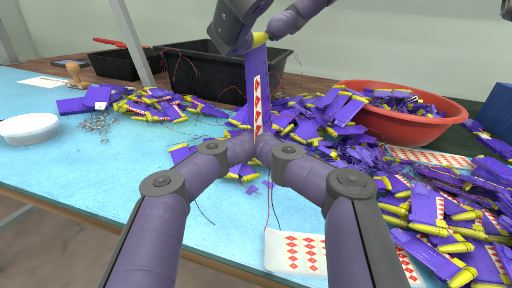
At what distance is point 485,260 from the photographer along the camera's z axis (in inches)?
9.97

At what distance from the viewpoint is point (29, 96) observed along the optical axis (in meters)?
0.591

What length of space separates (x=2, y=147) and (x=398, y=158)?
0.735m

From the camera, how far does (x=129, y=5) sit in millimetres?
1191

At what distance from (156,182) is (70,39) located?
73.41 inches

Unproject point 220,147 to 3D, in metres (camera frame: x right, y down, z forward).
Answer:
(-0.019, 0.002, 0.117)

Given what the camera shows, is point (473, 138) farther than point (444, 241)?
Yes

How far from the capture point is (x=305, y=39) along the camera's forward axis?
1.031 meters

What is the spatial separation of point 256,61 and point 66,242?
1.358 m

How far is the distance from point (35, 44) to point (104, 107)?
1610mm

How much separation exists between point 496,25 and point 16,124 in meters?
1.464

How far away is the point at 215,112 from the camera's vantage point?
1.890ft

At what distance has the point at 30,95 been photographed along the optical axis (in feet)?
1.959

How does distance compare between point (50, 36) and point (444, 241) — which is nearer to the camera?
point (444, 241)

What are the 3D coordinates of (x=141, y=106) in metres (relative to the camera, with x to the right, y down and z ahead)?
(-0.283, -0.093, 0.547)

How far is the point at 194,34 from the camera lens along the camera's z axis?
1.166 m

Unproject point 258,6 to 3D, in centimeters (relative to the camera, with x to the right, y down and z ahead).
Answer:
(0.1, -5.2, 8.5)

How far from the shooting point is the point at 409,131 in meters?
0.476

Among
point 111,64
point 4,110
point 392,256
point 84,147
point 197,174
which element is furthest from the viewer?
point 111,64

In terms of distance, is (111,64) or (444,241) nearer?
(444,241)

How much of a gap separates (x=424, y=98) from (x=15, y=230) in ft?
5.863

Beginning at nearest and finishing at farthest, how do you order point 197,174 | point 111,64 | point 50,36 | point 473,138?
point 197,174 < point 473,138 < point 111,64 < point 50,36

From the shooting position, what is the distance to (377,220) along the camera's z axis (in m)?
0.071
